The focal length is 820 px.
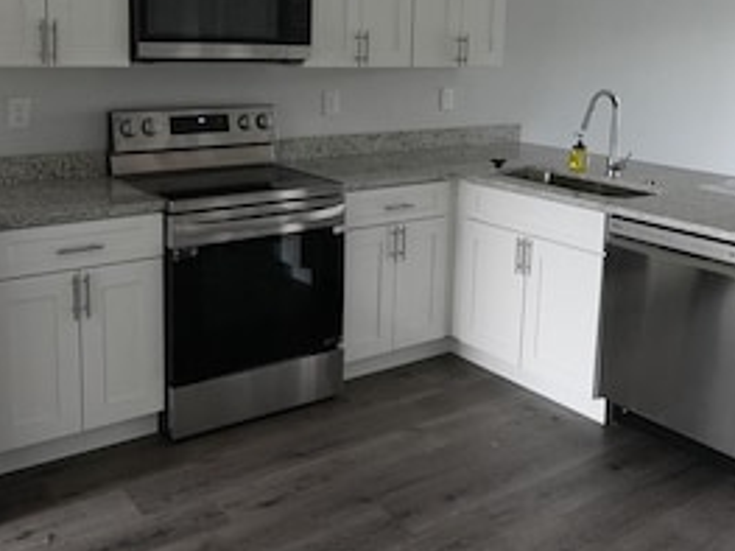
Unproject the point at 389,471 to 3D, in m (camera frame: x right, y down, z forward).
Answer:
(0.08, 0.67, 3.06)

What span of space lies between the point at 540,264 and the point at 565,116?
190 centimetres

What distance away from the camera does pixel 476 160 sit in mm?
4142

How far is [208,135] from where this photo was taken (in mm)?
3486

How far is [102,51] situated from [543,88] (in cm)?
285

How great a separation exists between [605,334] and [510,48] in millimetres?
2039

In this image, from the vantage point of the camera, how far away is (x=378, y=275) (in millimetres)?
3651

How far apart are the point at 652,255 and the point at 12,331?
2259 mm

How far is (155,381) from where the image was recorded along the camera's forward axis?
3.10 m

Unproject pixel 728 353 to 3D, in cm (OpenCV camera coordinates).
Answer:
(124, 25, 291)

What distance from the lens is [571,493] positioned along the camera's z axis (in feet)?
9.76

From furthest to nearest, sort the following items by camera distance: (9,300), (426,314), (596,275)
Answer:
(426,314)
(596,275)
(9,300)

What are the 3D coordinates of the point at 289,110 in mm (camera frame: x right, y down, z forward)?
(-376, -801, 3820)

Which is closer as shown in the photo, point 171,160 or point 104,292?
point 104,292

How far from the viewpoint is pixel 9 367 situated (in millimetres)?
2777

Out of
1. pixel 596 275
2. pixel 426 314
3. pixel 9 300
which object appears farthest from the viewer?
pixel 426 314

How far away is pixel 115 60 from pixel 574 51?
3.04 meters

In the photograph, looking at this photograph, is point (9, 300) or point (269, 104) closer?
point (9, 300)

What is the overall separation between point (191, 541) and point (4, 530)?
1.94 ft

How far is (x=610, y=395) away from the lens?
3.37 m

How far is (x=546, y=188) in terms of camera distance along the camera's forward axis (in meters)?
3.42

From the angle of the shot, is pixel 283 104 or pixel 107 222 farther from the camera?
pixel 283 104

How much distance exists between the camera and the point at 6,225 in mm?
2628
